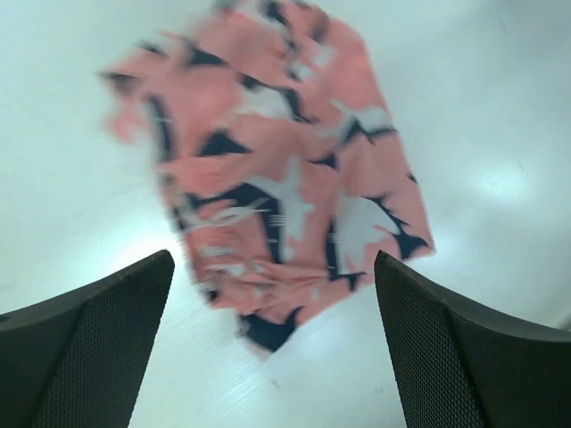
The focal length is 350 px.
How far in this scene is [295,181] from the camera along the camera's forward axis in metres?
0.330

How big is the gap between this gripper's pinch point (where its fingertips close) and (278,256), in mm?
202

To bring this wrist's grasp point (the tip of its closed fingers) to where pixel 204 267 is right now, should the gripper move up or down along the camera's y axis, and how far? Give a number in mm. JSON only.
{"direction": "down", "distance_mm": 30}

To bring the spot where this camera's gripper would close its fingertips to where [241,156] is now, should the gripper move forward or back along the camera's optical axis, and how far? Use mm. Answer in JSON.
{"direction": "forward", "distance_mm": 143}

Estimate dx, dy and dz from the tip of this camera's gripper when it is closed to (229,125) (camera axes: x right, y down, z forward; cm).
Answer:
(-4.2, -9.5, 14.9)

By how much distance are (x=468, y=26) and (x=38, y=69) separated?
456mm

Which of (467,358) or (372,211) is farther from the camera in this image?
(372,211)

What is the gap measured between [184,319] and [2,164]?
9.25 inches

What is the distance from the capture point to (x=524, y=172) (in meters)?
0.407

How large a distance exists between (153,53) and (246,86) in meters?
0.099

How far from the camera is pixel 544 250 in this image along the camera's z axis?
0.415 m

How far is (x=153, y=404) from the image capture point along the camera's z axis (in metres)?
0.368

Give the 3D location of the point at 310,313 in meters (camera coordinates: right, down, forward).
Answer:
(0.026, 0.103, 0.375)

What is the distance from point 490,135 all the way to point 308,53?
0.232 meters

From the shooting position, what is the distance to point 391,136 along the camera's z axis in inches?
13.80

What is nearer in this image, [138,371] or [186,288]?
[138,371]

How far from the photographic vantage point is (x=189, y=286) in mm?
366

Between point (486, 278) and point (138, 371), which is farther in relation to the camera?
point (486, 278)

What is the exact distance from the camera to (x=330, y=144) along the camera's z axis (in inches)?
12.58

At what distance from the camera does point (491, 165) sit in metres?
0.401

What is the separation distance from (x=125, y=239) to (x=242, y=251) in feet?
0.402

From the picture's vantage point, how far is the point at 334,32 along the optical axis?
34.4 cm

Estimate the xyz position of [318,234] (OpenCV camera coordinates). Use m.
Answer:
(0.033, 0.016, 0.346)

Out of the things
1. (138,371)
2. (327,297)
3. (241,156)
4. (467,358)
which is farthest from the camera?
(327,297)

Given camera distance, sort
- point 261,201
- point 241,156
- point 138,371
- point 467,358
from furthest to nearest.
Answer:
1. point 261,201
2. point 241,156
3. point 138,371
4. point 467,358

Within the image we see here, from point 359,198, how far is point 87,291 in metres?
0.271

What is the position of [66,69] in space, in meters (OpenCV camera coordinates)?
(-0.216, -0.145, 0.341)
